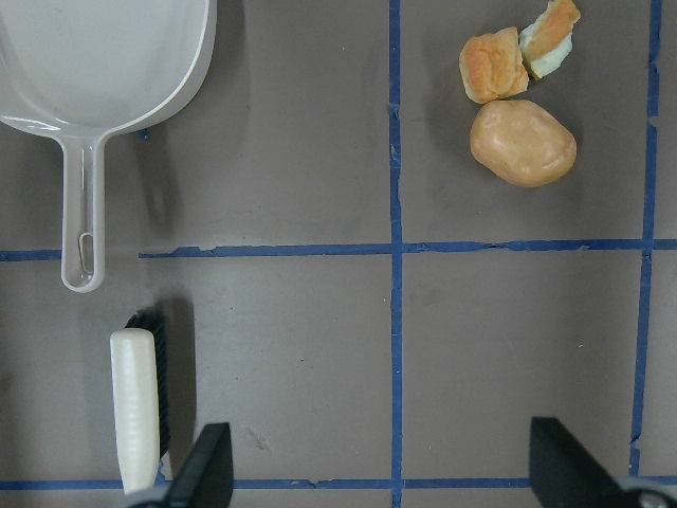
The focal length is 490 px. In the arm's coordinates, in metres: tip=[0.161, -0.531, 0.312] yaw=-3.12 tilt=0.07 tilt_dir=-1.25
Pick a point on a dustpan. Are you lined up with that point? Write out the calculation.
Dustpan: pixel (95, 71)
Going straight down, the gripper lands at: (361, 299)
Offset right in the picture ≈ -0.243 m
Offset up in the picture ≈ 0.220 m
Picture right, in the arm's axes = (cos(yaw), sin(yaw)) = (cos(-3.12), sin(-3.12)) = (-1.000, -0.022)
Picture up, in the arm's axes = (-sin(yaw), cos(yaw)) = (0.022, -1.000)
Move = offset right * picture right + offset up * picture up = -0.243 * (-1.000, -0.022) + 0.220 * (0.022, -1.000) = (0.248, -0.215) m
Goal = tip + move = (0.161, -0.531) + (0.248, -0.215) = (0.409, -0.746) m
Distance to move = sqrt(0.248^2 + (-0.215)^2) = 0.328 m
Lined up (within 0.02 m)? 0.328 >= 0.02, so no
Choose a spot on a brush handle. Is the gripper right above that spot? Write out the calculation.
Brush handle: pixel (132, 344)
Going straight down, the gripper lands at: (361, 299)
Offset right in the picture ≈ -0.202 m
Offset up in the picture ≈ -0.029 m
Picture right, in the arm's axes = (cos(yaw), sin(yaw)) = (cos(-3.12), sin(-3.12)) = (-1.000, -0.022)
Picture up, in the arm's axes = (-sin(yaw), cos(yaw)) = (0.022, -1.000)
Move = offset right * picture right + offset up * picture up = -0.202 * (-1.000, -0.022) + (-0.029) * (0.022, -1.000) = (0.201, 0.033) m
Goal = tip + move = (0.161, -0.531) + (0.201, 0.033) = (0.362, -0.498) m
Distance to move = sqrt(0.201^2 + 0.033^2) = 0.204 m
Lined up (within 0.02 m)? 0.204 >= 0.02, so no
